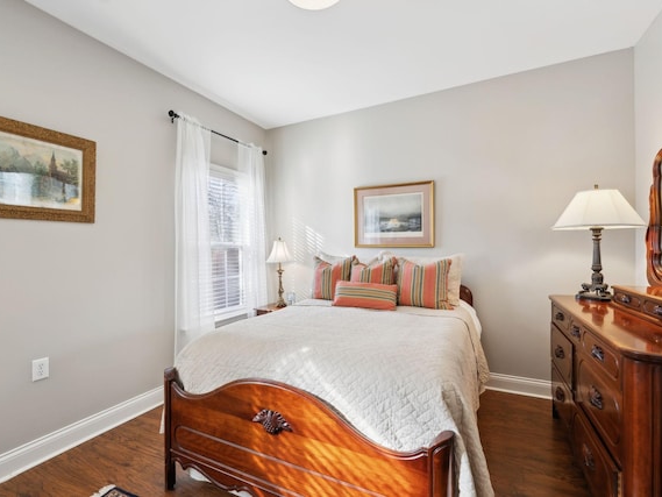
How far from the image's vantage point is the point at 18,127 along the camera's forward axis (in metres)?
1.75

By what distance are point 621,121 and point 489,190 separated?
97cm

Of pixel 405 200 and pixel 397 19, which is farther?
pixel 405 200

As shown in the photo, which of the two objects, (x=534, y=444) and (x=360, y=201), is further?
(x=360, y=201)

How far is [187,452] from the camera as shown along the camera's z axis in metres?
1.60

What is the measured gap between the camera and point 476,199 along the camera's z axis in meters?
2.86

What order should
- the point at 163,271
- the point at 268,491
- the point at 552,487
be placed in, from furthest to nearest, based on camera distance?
the point at 163,271
the point at 552,487
the point at 268,491

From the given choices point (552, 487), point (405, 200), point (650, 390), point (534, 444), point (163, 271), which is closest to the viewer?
point (650, 390)

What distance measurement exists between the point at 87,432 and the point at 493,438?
2617mm

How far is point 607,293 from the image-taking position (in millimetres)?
2026

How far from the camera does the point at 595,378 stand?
4.63ft

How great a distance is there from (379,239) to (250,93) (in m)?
1.84

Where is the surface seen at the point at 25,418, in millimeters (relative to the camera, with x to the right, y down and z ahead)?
(-1737, 963, 1784)

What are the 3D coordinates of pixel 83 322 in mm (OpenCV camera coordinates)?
(-1618, 486, 2062)

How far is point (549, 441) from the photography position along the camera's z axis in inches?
80.6

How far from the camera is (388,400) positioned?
121 centimetres

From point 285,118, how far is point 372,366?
3045 millimetres

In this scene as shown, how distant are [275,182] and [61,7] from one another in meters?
2.28

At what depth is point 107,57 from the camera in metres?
2.21

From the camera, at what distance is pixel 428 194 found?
119 inches

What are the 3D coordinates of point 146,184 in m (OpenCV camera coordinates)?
(-1.44, -0.50, 2.47)

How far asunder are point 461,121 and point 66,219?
10.2 ft

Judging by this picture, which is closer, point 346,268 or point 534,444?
point 534,444
